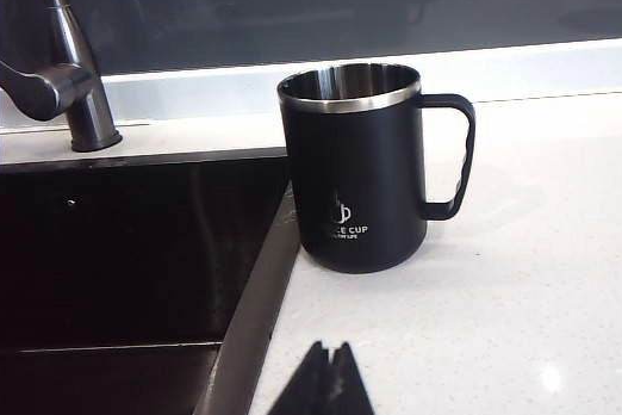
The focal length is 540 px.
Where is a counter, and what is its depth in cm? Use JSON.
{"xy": [592, 265], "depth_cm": 31.7}
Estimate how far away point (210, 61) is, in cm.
62.0
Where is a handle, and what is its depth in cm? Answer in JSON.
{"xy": [470, 152], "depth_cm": 31.6}
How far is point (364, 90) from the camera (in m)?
0.340
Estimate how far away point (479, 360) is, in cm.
25.5
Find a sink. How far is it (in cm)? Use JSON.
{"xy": [117, 252], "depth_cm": 52.6}
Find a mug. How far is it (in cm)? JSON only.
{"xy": [352, 169], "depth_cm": 29.4}
